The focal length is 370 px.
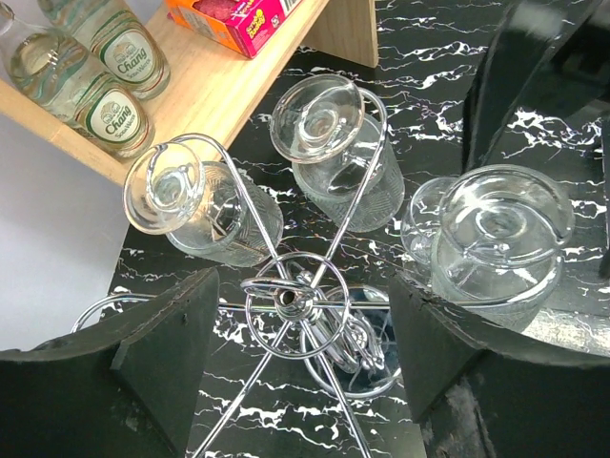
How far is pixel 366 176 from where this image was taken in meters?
0.201

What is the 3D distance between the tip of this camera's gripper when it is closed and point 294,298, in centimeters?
4.2

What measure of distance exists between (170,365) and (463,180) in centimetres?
15.5

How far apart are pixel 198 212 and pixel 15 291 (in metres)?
0.374

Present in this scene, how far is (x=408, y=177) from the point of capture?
547 mm

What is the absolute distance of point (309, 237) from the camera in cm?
55.4

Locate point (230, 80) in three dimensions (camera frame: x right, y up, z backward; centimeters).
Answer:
(-8.2, 16.4, -40.0)

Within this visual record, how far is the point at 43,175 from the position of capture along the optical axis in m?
0.476

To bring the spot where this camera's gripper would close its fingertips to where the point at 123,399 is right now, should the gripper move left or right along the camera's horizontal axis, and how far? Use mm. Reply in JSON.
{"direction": "left", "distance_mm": 34}

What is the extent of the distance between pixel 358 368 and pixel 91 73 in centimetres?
42.0

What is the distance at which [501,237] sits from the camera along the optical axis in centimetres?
17.1

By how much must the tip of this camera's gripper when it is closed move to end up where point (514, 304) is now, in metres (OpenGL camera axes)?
(0.096, -0.014, -0.018)

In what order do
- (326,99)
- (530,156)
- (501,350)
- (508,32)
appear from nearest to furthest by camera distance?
(501,350)
(508,32)
(326,99)
(530,156)

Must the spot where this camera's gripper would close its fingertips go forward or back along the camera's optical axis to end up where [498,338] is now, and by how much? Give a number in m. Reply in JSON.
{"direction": "back", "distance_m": 0.067}

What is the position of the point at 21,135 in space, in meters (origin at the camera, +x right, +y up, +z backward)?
(-0.344, 0.118, -0.443)

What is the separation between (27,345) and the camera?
1.569 feet

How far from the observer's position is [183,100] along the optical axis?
40.6 centimetres

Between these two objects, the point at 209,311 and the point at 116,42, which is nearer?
the point at 209,311

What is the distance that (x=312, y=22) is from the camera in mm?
415

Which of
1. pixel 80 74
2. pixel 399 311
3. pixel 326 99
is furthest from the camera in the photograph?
pixel 80 74

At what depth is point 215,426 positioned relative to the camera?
1.507ft

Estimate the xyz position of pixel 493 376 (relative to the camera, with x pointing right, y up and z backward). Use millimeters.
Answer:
(34, -26, -68)

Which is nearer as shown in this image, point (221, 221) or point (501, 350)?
point (501, 350)

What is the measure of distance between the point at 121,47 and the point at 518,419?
1.358 feet

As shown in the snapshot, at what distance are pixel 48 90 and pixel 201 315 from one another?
28.6 cm

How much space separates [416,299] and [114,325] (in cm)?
8.3
